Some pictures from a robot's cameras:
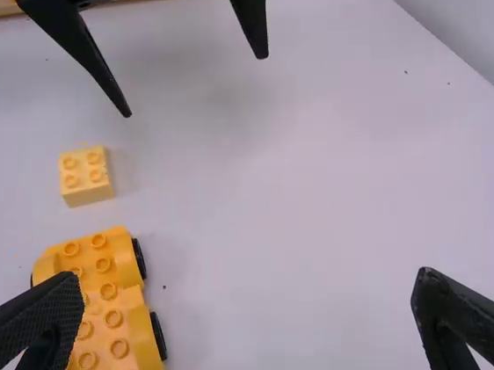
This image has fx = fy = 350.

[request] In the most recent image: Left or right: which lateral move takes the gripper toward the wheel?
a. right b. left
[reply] b. left
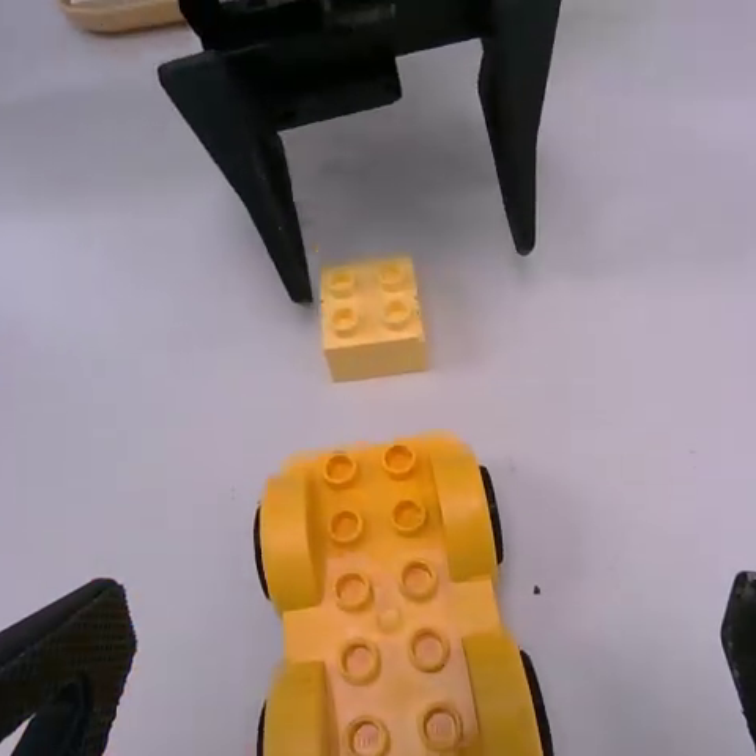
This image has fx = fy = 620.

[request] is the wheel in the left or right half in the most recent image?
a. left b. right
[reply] b. right
